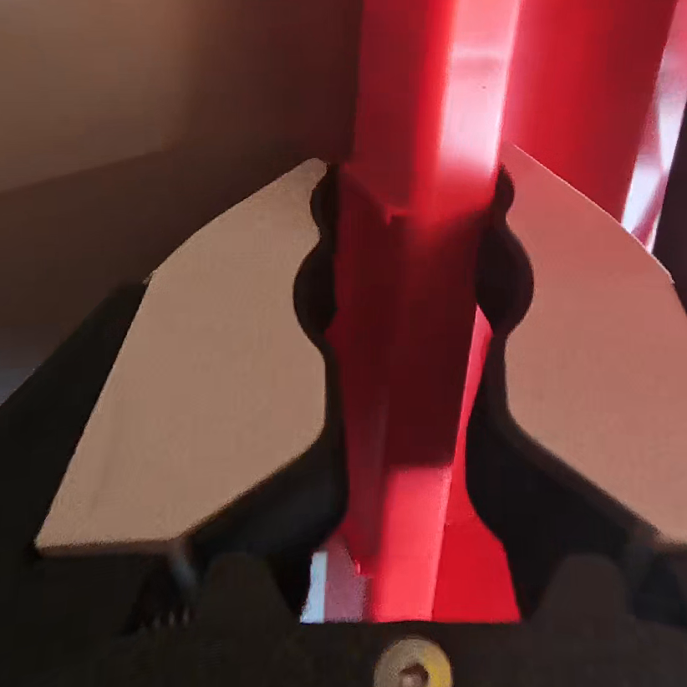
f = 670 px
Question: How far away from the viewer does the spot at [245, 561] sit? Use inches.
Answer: 2.6 inches

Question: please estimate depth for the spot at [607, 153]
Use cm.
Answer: 15.9 centimetres

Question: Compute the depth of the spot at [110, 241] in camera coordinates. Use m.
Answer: 0.140 metres

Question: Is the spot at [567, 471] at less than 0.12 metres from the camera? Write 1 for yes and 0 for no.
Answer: 1

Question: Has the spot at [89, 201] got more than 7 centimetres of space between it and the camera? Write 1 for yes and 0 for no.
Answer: 1

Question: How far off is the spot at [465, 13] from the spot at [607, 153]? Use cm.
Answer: 9.1 centimetres

